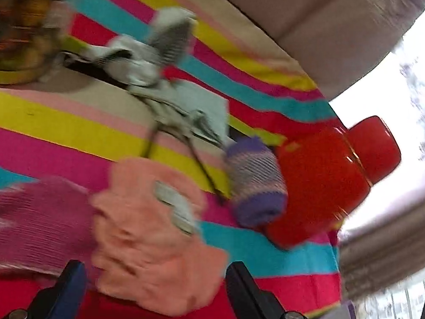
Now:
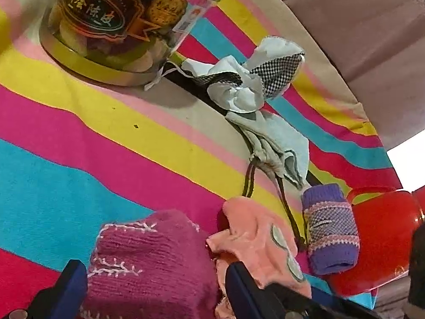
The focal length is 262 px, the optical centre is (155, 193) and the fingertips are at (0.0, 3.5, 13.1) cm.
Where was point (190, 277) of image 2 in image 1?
[62, 228]
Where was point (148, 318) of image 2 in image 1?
[21, 261]
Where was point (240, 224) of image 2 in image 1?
[121, 184]
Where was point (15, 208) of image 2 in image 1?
out of view
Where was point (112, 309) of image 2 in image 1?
out of view
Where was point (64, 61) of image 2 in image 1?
out of view
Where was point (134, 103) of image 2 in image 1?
[29, 95]
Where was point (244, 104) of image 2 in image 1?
[144, 75]
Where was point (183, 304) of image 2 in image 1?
[54, 251]
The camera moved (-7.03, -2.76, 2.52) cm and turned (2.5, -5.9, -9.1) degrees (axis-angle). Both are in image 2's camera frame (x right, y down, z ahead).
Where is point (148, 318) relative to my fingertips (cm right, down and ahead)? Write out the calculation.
Same point in image 1: (21, 261)
Lens distortion: too large to triangulate
Depth by eye ~ 12.3 cm
Right of the camera ~ -0.4 cm
Down from the camera ~ 6.4 cm
Offset = (right, down, depth) - fingertips = (-0.4, 6.4, 12.3) - (0.0, 3.5, 13.1) = (-0.4, 2.9, -0.8) cm
Between the fingers? no
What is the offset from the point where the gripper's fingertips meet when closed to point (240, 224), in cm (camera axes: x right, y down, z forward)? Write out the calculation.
Same point in image 1: (121, 184)
Lens distortion: small
With the camera's turn undone = (121, 184) rotated by (-2.5, 5.9, 9.1) degrees = (149, 192)
Disparity in x = 149 - 240 = -91 px
Pixels from centre = 149 - 155 = -6 px
Depth = (focal length * move right - pixels from centre * move ahead) / disparity = (262 * (-7.03) - (-6) * 2.52) / (-91) = (-1841.86 - (-15.12)) / (-91) = -1826.74 / (-91) = 20.1 cm
Right of the camera ~ 6.8 cm
Down from the camera ~ 2.5 cm
Offset = (right, down, depth) - fingertips = (6.8, 2.5, 20.1) - (0.0, 3.5, 13.1) = (6.8, -1.0, 7.0) cm
Between the fingers? no
